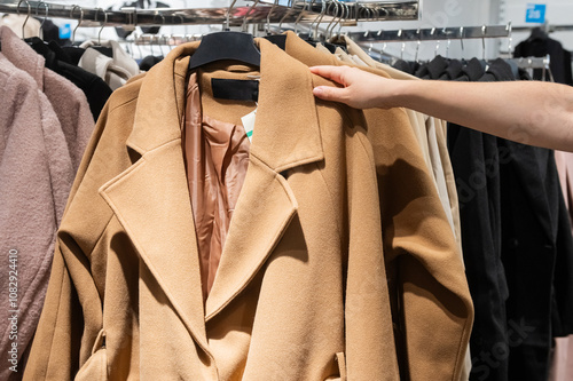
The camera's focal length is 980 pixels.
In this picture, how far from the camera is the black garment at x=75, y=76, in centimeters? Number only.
230.6

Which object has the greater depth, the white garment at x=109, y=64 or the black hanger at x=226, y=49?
white garment

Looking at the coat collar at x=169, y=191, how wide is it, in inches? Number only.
14.1

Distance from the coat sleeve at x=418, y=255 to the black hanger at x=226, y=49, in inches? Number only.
23.0

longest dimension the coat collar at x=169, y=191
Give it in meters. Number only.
0.547

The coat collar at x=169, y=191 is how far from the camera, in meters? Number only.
1.956

